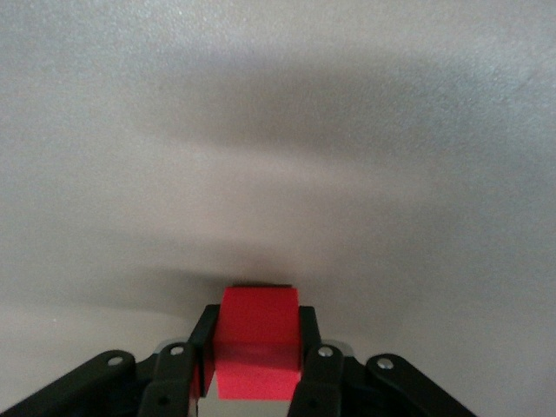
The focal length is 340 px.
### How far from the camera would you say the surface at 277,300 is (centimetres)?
About 14.8 cm.

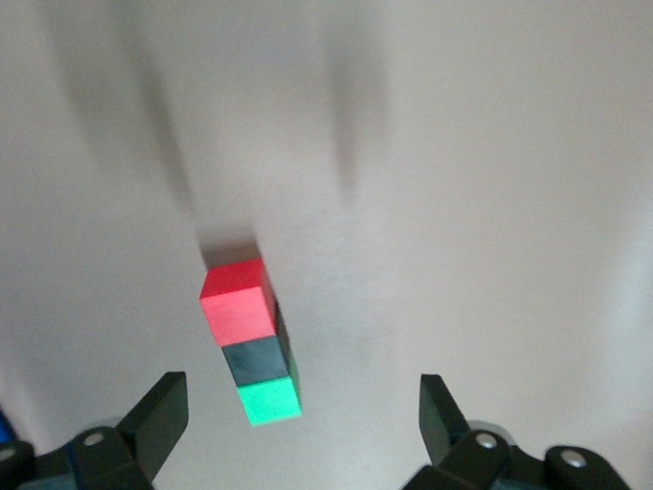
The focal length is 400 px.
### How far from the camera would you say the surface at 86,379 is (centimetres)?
About 27.1 cm.

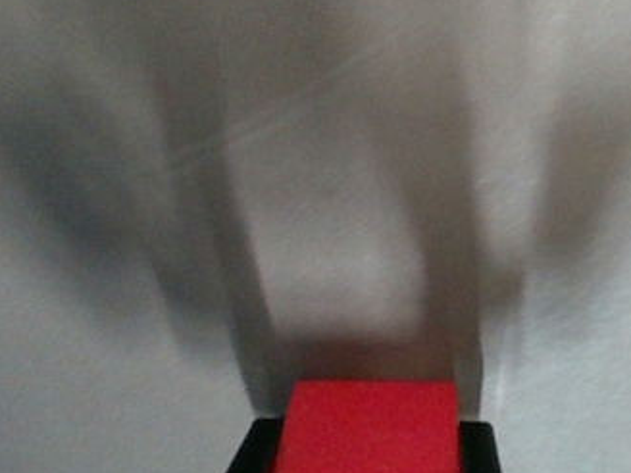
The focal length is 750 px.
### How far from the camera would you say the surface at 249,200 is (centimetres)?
About 14.9 cm.

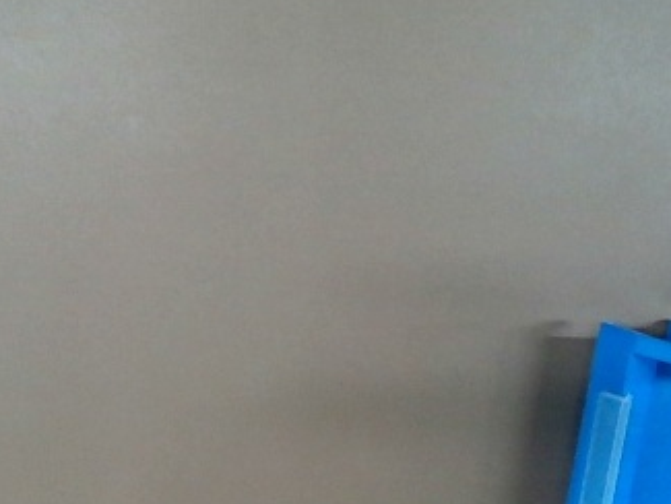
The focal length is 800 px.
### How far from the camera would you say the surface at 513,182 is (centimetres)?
About 63.5 cm.

